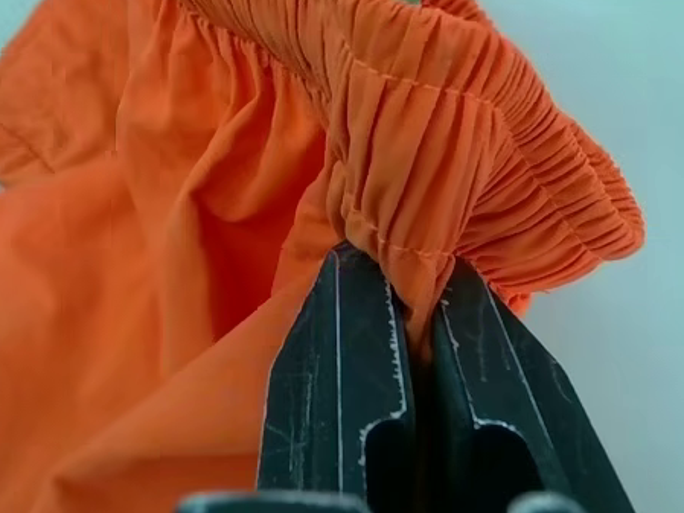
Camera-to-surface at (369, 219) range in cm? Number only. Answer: 7.5
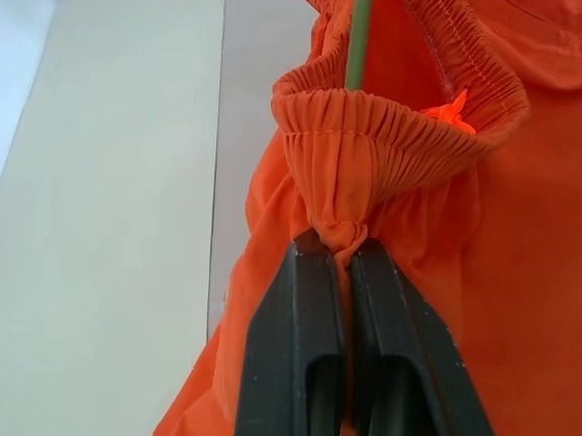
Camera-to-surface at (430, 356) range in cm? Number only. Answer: 6.2
